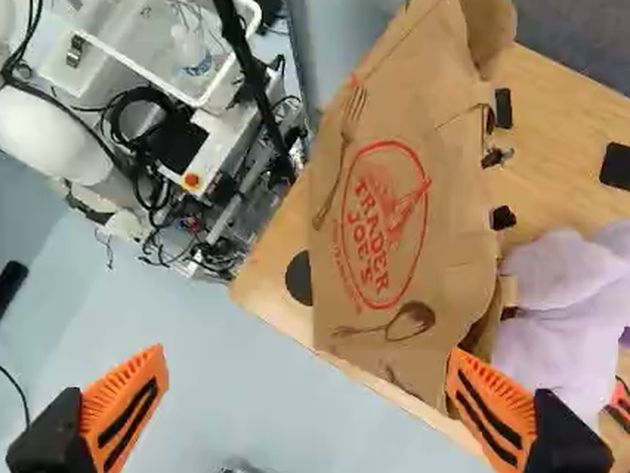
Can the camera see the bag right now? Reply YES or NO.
YES

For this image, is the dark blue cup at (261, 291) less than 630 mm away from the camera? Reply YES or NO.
No dark blue cup visible

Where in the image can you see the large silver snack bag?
Large silver snack bag not found

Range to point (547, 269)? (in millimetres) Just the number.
429

